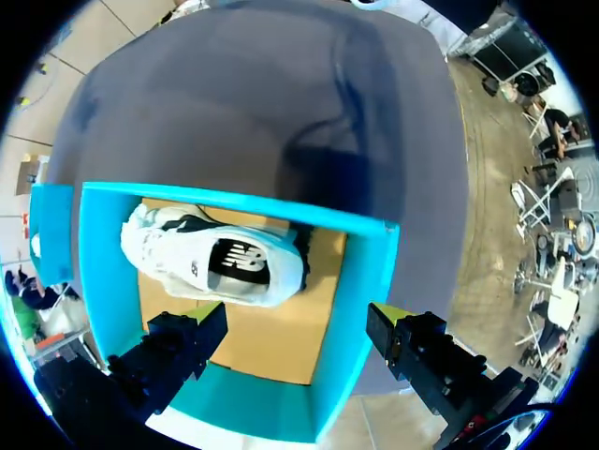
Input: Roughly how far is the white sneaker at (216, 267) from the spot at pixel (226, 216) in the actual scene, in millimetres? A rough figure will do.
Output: about 79 millimetres
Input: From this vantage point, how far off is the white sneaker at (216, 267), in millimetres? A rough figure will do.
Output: about 231 millimetres
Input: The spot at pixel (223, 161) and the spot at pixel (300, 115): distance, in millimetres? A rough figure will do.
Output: about 138 millimetres
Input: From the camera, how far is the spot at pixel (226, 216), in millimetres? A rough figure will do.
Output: about 273 millimetres
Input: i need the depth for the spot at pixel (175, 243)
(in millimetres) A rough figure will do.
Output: about 182 millimetres
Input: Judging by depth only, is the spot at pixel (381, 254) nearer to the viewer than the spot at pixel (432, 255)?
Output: yep
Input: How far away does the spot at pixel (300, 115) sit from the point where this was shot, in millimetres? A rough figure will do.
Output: about 269 millimetres
